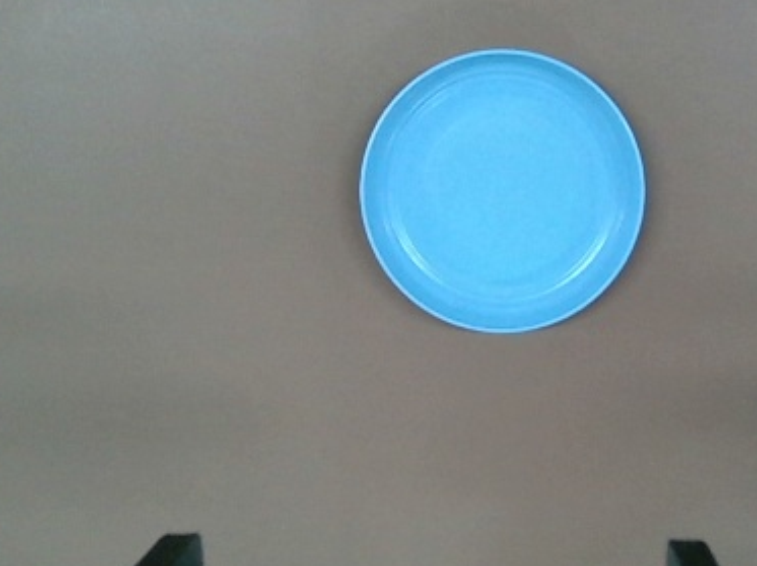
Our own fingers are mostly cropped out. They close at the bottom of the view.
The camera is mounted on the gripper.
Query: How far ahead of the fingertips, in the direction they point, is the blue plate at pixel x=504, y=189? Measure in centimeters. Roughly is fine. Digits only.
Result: 41
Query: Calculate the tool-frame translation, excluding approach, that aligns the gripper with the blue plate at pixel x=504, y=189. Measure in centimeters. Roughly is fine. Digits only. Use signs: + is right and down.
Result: (2, -7)
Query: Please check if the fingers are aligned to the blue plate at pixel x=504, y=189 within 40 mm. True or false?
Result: false
